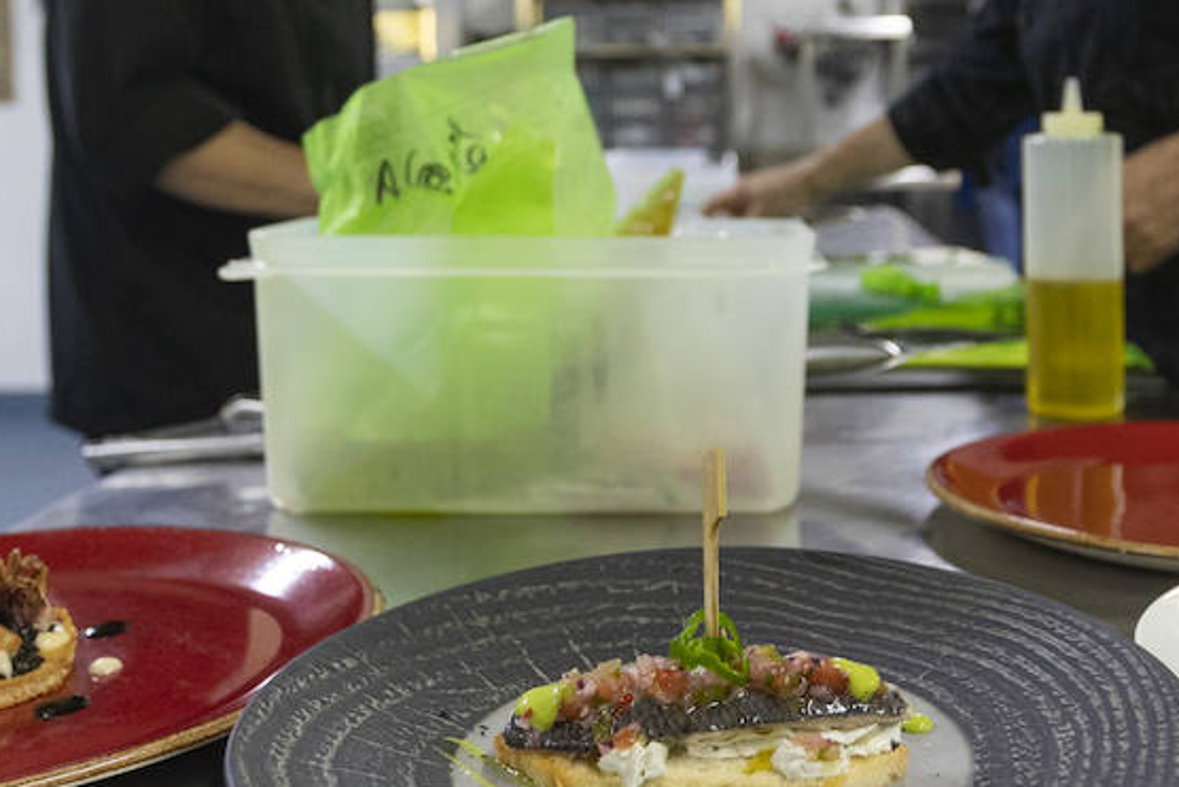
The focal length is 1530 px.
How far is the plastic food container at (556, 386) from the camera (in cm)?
96.1
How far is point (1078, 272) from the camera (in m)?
1.203
